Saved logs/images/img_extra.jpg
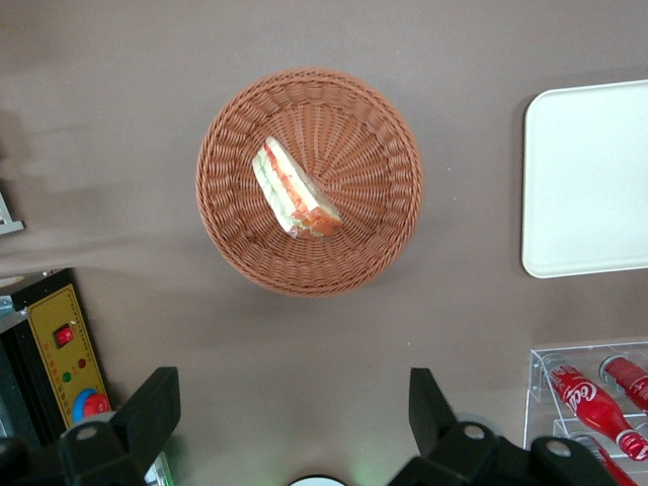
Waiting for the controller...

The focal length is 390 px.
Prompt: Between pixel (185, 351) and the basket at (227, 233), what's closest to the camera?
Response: the basket at (227, 233)

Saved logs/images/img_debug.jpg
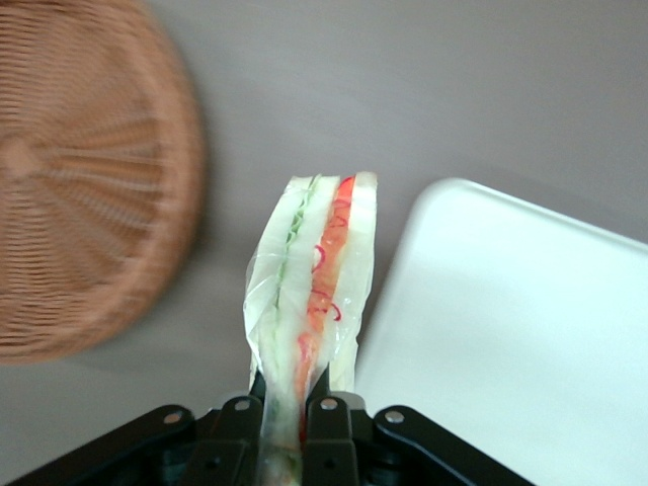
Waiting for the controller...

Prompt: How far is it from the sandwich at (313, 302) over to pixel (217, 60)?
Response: about 23.3 centimeters

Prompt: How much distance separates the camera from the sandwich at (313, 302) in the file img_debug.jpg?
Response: about 14.9 centimeters

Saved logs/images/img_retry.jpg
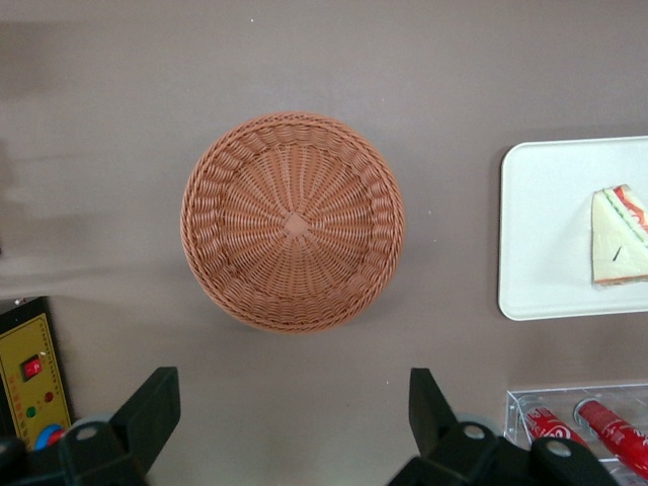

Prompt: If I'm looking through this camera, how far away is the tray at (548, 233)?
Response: about 58.4 centimeters

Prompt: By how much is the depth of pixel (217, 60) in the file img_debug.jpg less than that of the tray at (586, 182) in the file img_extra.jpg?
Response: 25.9 centimeters

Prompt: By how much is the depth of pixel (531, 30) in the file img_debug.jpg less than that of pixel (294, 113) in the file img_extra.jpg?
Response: 23.1 centimeters

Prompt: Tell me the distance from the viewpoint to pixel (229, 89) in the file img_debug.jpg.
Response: about 30.0 centimeters

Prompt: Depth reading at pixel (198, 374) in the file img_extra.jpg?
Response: about 63.7 centimeters

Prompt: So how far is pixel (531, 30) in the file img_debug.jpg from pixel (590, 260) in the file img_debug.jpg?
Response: about 18.6 centimeters

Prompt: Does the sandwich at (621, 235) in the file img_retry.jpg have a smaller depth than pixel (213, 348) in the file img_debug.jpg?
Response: no

